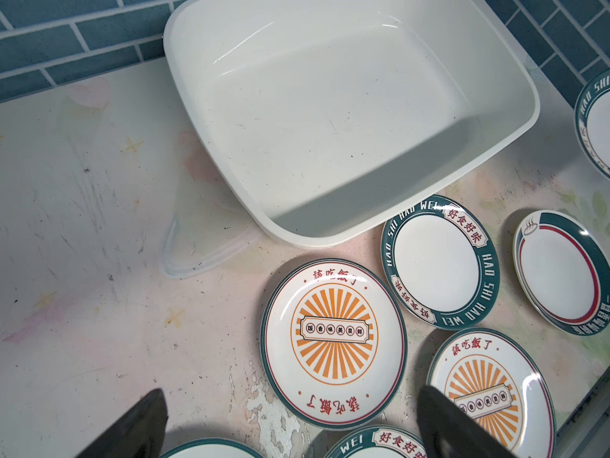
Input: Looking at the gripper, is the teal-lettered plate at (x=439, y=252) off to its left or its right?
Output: right
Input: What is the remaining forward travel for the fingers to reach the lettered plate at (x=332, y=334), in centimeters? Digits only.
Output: 17.1
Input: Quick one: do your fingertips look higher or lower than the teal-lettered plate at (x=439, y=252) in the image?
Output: lower
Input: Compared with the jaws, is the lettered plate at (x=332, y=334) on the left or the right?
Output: right
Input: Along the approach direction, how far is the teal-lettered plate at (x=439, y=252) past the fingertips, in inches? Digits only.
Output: 10.5
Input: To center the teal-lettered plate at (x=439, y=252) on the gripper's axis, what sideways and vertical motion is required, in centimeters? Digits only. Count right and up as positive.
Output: (21.3, -9.2)
